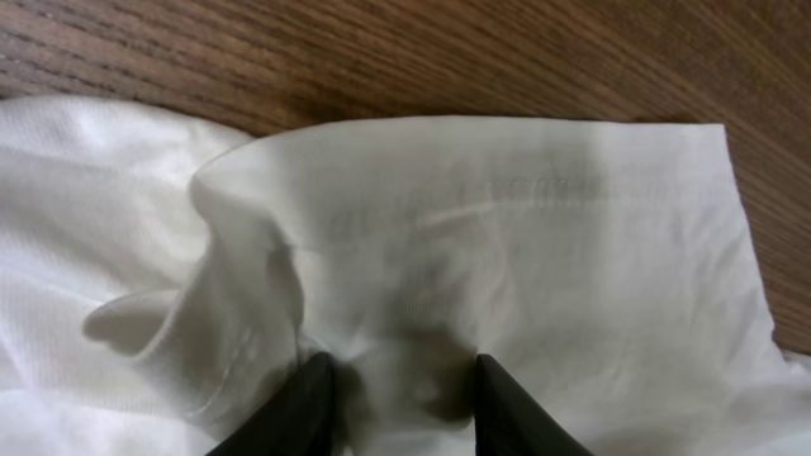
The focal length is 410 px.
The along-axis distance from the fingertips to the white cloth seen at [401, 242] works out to 1.3 cm.
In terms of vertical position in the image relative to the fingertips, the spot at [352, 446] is further down.
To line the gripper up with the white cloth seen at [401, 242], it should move 0.0 cm to the left and 2.7 cm up.
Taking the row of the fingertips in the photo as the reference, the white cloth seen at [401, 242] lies above it.
